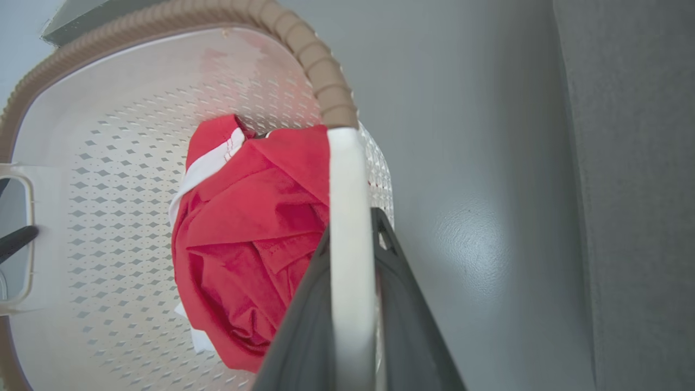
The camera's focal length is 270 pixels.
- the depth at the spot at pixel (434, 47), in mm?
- 292 mm
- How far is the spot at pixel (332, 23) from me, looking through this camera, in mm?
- 395 mm
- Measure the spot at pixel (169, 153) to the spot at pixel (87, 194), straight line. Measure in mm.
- 71 mm
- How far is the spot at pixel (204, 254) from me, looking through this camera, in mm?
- 175 mm
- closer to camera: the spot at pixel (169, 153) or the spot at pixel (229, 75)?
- the spot at pixel (229, 75)
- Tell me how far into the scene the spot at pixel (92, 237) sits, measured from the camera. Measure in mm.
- 219 mm
